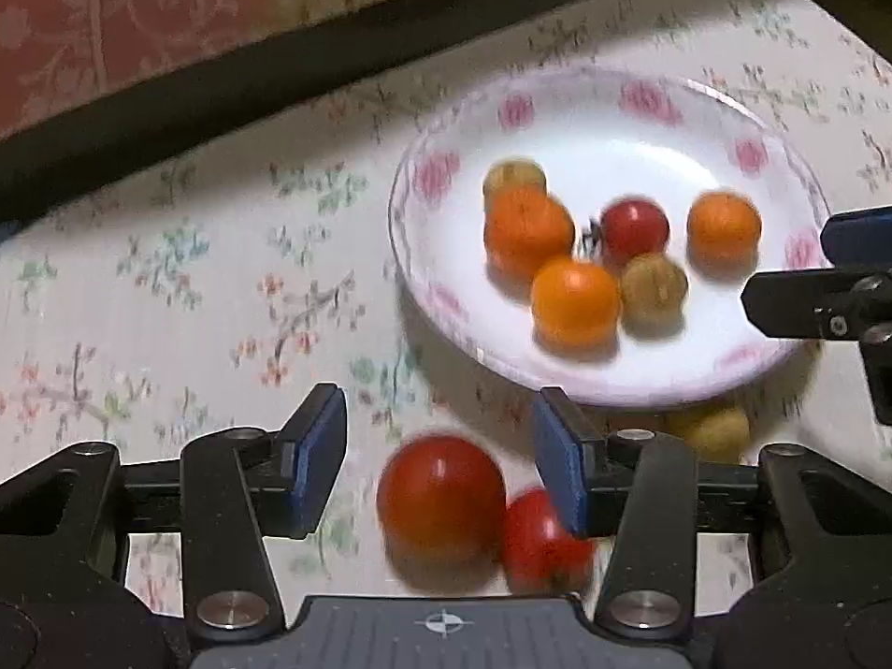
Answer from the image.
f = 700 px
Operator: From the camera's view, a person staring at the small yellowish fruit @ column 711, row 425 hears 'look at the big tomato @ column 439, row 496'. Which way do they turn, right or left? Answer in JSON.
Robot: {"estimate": "left"}
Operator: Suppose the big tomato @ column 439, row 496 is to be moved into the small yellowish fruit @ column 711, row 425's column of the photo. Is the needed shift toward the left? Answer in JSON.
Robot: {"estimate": "no"}
